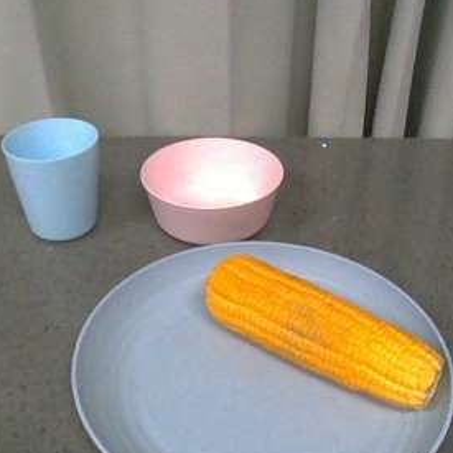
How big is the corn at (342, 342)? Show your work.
Actual span ≈ 15.2 cm
Opposite edges: (210, 276), (434, 388)
Span in the image = √((434 - 210)² + (388 - 276)²) = 250 px
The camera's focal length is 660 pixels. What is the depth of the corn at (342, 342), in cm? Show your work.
Depth = focal length · actual span / span in the image = 660 · 15.2 / 250 = 40.1 cm
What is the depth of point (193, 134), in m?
0.719
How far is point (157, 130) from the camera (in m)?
0.731
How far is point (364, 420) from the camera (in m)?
0.382
